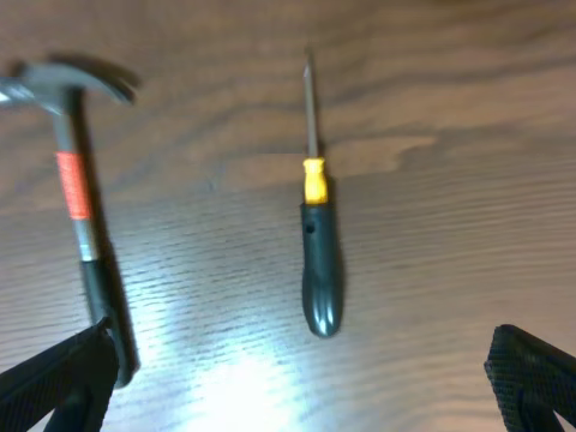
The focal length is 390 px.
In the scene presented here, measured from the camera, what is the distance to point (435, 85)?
0.203 m

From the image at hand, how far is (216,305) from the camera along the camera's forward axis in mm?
234

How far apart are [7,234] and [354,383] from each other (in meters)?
0.224

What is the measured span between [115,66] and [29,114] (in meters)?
0.055

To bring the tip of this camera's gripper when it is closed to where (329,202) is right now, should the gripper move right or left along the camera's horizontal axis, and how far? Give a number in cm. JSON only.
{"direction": "right", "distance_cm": 2.0}

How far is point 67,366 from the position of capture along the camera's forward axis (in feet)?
0.262

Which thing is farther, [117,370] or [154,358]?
[154,358]

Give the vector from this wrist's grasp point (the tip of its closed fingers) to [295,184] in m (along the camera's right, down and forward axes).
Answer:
(0.002, -0.052, 0.122)

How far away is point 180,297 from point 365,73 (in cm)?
16.4

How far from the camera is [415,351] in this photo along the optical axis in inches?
9.34

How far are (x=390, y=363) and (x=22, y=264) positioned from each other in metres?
0.228

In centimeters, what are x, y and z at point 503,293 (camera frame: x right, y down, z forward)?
(12.9, 4.6, 22.8)

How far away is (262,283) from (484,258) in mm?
131

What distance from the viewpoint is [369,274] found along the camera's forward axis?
0.745 feet

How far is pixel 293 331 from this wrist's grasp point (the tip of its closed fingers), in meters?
0.146

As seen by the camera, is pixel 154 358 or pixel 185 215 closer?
pixel 185 215

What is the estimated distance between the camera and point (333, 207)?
21.9 cm

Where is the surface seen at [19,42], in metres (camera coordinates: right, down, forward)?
(-0.139, -0.090, 0.204)

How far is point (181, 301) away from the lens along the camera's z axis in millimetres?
233

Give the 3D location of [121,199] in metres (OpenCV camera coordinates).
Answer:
(-0.093, -0.009, 0.221)

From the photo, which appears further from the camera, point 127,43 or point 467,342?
point 467,342

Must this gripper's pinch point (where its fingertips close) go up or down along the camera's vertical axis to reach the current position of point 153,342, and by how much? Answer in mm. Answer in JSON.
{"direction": "down", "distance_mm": 43}

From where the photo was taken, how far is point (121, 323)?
0.237m

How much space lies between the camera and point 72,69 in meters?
0.198

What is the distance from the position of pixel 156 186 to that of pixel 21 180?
76 millimetres

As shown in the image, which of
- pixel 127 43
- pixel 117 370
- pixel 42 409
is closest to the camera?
pixel 42 409

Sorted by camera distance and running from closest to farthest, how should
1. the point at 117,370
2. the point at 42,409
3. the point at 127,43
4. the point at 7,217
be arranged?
1. the point at 42,409
2. the point at 117,370
3. the point at 127,43
4. the point at 7,217
